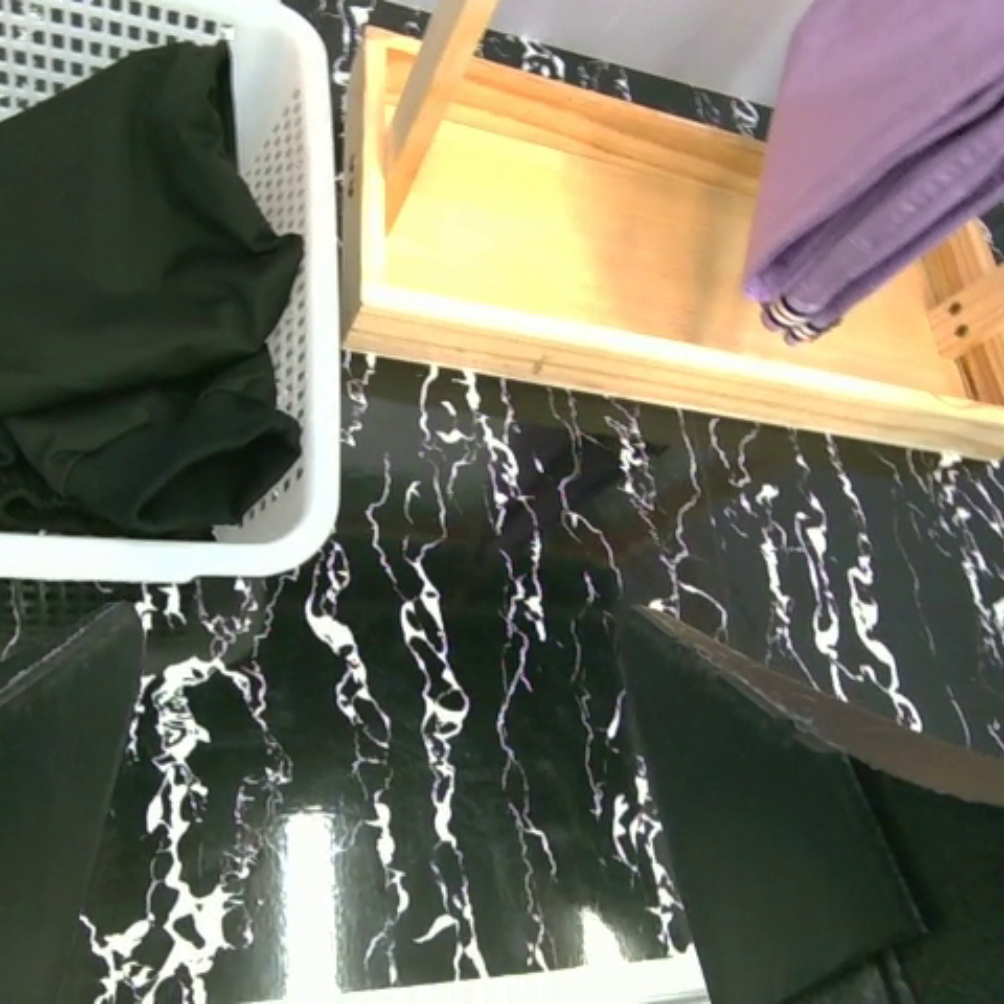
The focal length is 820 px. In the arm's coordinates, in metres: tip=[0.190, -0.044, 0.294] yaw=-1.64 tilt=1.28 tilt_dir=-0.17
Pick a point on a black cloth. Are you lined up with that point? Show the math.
Black cloth: pixel (38, 304)
Spot straight below the gripper: (212, 766)
Gap right in the image ≈ -0.105 m
Gap up in the image ≈ 0.186 m
Image right, in the arm's axes = (cos(yaw), sin(yaw)) = (cos(-1.64), sin(-1.64)) = (-0.069, -0.998)
Image up, in the arm's axes = (-sin(yaw), cos(yaw)) = (0.998, -0.069)
Move = gap right * image right + gap up * image up = -0.105 * (-0.069, -0.998) + 0.186 * (0.998, -0.069) = (0.193, 0.092) m
Target = tip + move = (0.190, -0.044) + (0.193, 0.092) = (0.383, 0.048) m
Length of the move = sqrt(0.193^2 + 0.092^2) = 0.214 m
Lined up (within 0.02 m)? 0.214 >= 0.02, so no
